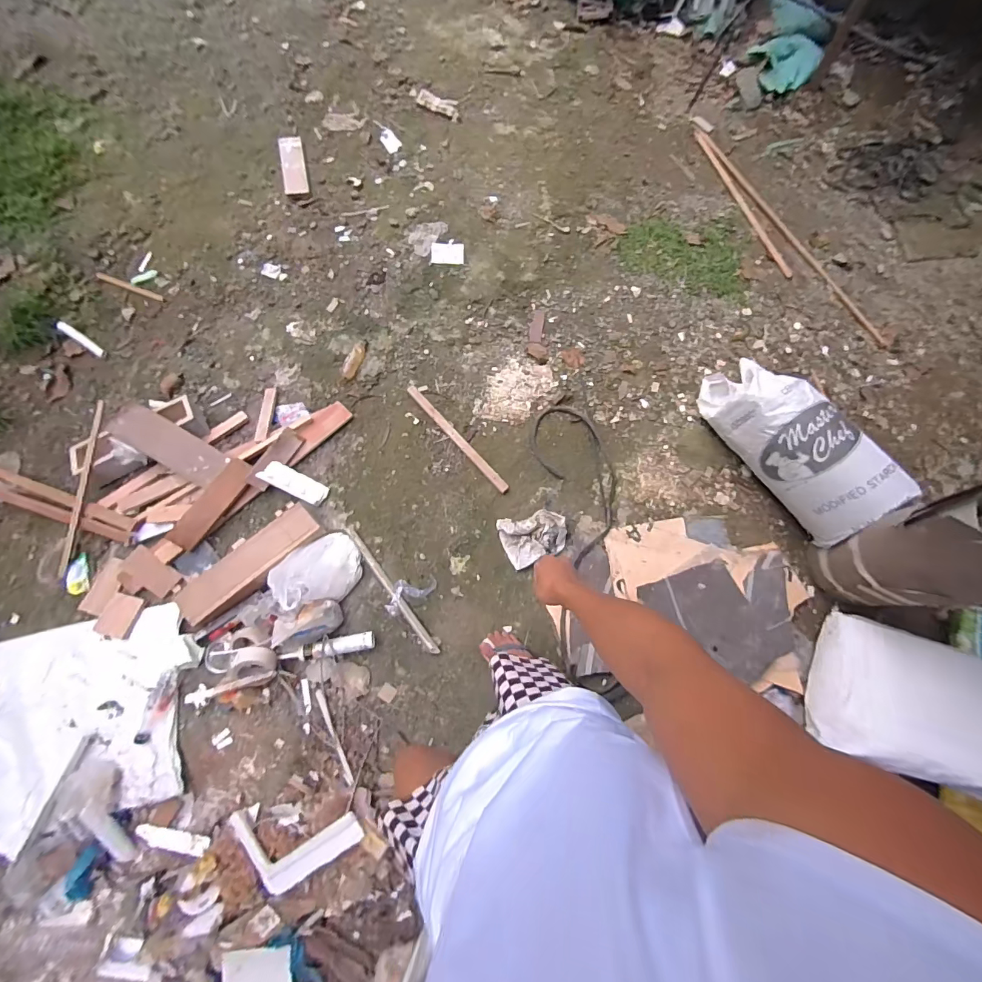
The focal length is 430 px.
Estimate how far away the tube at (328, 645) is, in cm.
131.7
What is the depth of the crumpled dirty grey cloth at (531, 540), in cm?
150.8
